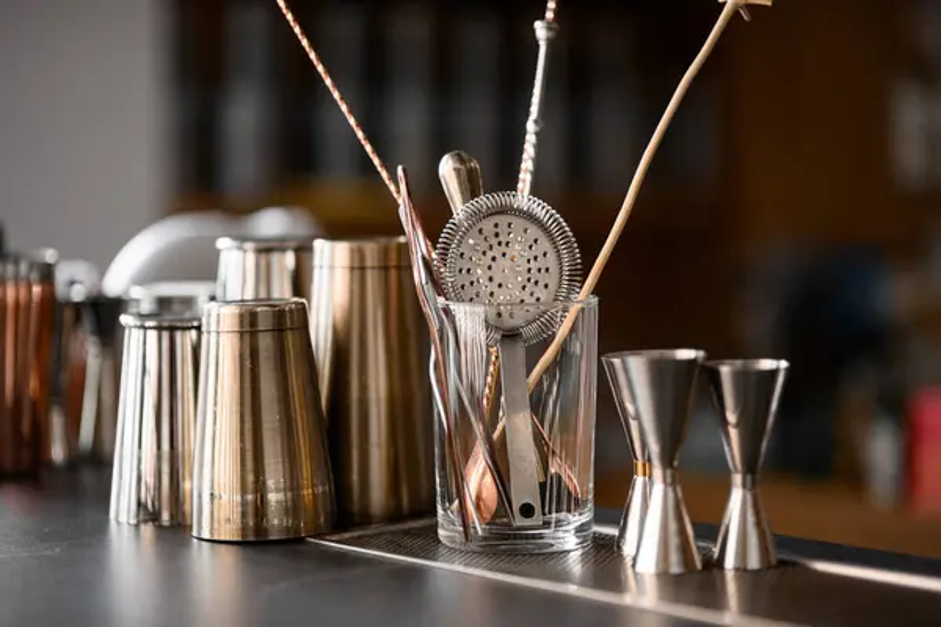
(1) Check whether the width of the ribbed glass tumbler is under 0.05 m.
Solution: no
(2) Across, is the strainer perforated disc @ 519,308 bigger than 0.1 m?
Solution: no
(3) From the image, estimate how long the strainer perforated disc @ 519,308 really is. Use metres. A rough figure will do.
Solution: 0.2 m
